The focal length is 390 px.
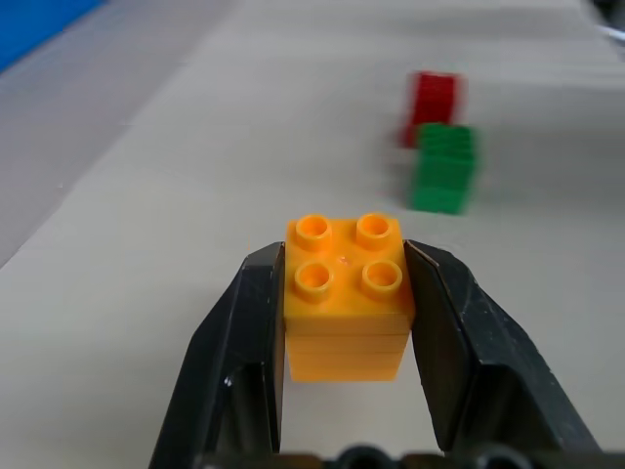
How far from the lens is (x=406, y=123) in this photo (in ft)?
0.80

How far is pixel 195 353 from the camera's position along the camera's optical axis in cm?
6.5

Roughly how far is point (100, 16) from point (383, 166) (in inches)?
16.69

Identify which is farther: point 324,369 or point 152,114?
point 152,114

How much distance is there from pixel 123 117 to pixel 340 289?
0.28 metres

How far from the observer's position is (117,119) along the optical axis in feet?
0.97

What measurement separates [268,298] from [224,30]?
408 mm

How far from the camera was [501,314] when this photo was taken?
0.07 m

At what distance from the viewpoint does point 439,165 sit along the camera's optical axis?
0.637 ft

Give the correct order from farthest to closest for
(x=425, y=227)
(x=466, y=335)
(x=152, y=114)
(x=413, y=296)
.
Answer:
(x=152, y=114) > (x=425, y=227) > (x=413, y=296) > (x=466, y=335)

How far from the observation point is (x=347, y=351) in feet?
0.32

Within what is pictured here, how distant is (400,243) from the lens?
3.82 inches

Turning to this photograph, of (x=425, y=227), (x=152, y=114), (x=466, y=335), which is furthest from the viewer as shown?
(x=152, y=114)

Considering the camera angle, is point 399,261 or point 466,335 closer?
point 466,335

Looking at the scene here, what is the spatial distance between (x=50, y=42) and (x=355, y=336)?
48.0 centimetres

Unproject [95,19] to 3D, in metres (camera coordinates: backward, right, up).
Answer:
(-0.446, -0.253, 0.254)

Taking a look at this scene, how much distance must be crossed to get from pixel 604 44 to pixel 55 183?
0.46m

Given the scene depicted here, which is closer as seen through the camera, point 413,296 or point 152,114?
point 413,296

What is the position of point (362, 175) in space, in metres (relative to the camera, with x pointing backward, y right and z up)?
(-0.236, 0.031, 0.037)

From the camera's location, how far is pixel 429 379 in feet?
0.26

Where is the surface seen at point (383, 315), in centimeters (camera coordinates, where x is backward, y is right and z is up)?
(-8.5, 1.6, -1.7)

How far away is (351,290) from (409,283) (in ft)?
0.05

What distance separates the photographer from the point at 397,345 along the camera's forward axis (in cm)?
9.5
